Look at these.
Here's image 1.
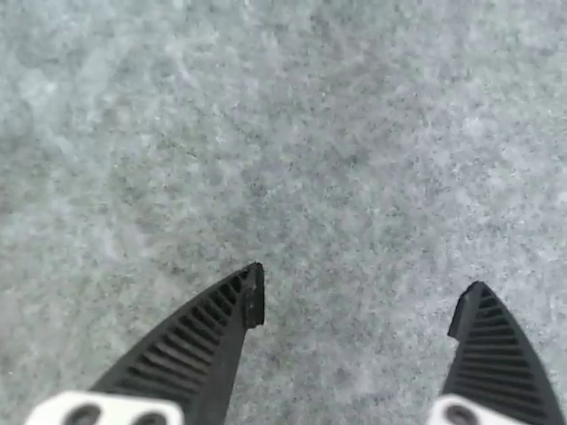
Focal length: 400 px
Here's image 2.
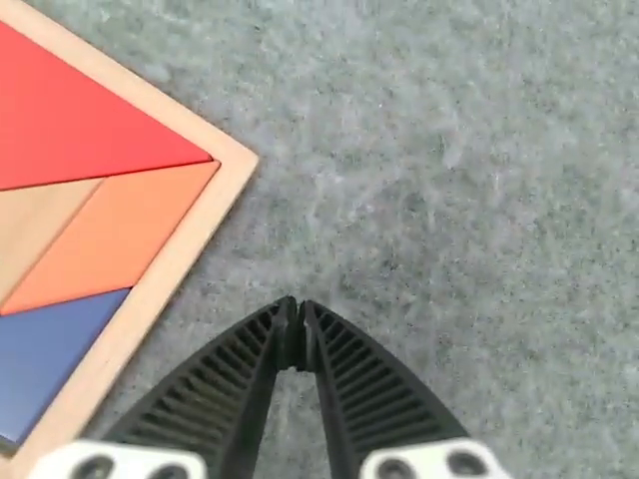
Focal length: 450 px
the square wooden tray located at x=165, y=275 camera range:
5.4 in
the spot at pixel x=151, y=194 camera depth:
5.6 in
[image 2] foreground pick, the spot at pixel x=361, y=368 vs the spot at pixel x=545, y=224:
the spot at pixel x=361, y=368
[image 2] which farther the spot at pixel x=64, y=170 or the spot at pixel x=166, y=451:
the spot at pixel x=64, y=170
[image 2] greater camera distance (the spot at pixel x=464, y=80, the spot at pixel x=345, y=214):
the spot at pixel x=464, y=80
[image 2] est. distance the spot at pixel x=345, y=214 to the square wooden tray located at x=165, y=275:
2.6 in
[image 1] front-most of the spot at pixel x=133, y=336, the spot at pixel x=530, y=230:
the spot at pixel x=133, y=336
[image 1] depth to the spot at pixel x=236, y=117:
5.7 in
